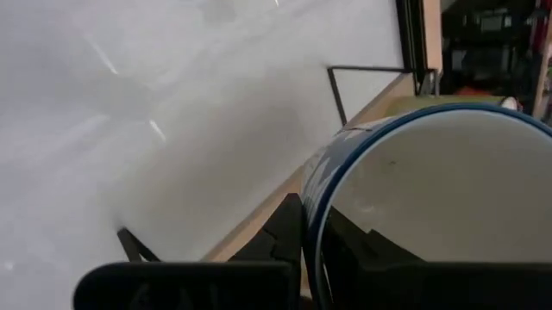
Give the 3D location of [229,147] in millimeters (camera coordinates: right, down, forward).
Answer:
(-68, -13, 400)

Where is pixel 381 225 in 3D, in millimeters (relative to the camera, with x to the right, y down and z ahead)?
(53, 35, 142)

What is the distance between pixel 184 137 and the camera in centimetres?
35.3

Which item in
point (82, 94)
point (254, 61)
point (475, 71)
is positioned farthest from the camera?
point (475, 71)

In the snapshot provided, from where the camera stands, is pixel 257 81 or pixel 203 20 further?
pixel 257 81

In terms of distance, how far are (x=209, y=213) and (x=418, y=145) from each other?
0.338 metres

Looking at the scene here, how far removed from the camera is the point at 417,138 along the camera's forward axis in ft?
0.390

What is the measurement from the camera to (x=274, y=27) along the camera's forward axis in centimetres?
39.8

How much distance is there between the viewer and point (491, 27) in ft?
7.461

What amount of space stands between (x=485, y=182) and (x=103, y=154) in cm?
33.1

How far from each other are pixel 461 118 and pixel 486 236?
6.1 cm

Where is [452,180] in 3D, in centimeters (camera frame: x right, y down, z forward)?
(7.8, 1.0, 12.3)

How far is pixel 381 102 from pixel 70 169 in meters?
0.368

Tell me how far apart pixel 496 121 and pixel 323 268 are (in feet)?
0.239

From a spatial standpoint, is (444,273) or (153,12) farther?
(153,12)

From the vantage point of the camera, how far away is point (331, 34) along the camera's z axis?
472mm

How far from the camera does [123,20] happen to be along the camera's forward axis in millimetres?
281

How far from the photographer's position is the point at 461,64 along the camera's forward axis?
2.546 meters

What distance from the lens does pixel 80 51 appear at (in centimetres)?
26.6

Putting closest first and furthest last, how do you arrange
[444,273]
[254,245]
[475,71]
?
1. [444,273]
2. [254,245]
3. [475,71]

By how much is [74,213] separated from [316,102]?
38.0 cm

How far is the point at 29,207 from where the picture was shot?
270mm

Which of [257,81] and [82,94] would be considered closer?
[82,94]
